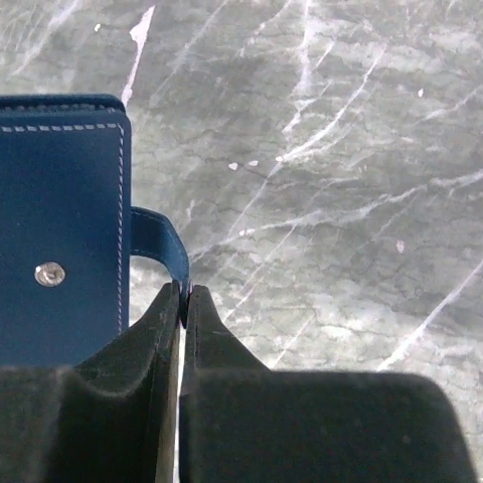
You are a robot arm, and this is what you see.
The blue wallet is located 0.056 metres from the end effector's fingertips.
